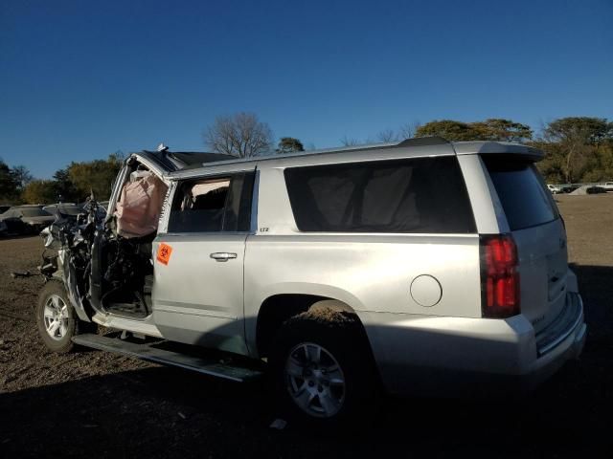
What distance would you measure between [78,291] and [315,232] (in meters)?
3.03

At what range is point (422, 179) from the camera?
3195 millimetres

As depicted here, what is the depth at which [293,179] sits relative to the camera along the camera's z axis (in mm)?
3768

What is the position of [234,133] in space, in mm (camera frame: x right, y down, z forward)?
(-5067, -6744, 35969)

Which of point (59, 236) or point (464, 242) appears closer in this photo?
point (464, 242)

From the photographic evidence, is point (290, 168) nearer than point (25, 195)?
Yes

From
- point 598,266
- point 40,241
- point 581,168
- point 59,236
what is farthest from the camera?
point 581,168

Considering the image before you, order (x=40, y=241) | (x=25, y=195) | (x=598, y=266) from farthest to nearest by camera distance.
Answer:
(x=25, y=195) > (x=40, y=241) > (x=598, y=266)

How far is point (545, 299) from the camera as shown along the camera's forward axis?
3219mm

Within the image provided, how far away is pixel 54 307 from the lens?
5750mm

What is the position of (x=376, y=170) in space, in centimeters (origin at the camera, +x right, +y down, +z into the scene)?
(47, -39, 340)

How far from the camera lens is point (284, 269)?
3.54 metres

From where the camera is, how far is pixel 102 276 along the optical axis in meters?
5.16

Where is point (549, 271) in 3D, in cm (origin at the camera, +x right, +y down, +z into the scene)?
(156, 27, 331)

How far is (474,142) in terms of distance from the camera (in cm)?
318

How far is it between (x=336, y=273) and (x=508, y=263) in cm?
104

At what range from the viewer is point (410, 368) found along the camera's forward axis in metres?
3.08

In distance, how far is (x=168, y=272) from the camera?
14.1ft

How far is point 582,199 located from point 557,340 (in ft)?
141

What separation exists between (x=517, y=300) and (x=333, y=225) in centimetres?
124

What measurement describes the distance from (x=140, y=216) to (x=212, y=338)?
1900mm

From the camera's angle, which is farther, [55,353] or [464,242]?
[55,353]

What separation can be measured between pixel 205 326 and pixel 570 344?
2619 mm
